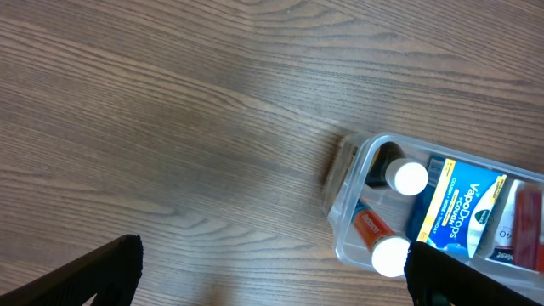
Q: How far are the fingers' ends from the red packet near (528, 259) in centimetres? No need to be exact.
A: 41 centimeters
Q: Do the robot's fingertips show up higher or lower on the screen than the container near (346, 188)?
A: lower
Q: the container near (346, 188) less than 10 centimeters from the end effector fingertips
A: no
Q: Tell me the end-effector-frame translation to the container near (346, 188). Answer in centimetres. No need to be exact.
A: 7 centimeters right; 8 centimeters down; 16 centimeters forward
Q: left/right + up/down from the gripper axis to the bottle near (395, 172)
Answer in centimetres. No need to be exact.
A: 11 centimeters right; 5 centimeters down
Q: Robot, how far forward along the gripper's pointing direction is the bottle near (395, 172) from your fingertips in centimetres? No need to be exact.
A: 13 centimeters
